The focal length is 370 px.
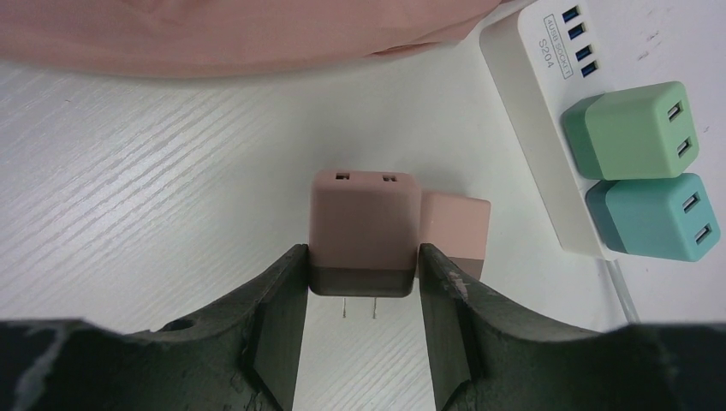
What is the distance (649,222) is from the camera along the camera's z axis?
182 mm

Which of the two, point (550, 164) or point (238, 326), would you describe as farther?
point (550, 164)

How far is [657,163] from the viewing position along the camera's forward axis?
0.17 meters

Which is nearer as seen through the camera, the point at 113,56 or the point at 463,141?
the point at 113,56

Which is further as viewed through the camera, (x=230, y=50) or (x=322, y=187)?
(x=230, y=50)

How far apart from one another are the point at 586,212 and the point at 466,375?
0.571 feet

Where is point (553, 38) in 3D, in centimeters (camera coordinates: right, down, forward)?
(9.6, -8.8, 19.1)

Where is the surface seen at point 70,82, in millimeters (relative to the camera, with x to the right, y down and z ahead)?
(-125, -52, 153)

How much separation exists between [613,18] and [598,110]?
0.387ft

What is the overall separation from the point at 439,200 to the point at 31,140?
0.18 meters

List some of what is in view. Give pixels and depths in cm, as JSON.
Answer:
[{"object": "worktop", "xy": [171, 171], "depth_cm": 16.9}, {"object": "pink plug", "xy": [363, 223], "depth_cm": 13.5}, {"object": "white power strip", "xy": [534, 128], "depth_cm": 21.2}]

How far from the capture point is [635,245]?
197mm

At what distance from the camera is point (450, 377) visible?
9.3 centimetres

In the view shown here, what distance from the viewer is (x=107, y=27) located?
0.472 feet

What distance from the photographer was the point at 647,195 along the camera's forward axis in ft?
0.58

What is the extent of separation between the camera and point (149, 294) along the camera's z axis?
17.1 centimetres

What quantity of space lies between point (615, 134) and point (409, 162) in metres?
0.10

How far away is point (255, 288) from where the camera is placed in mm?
97
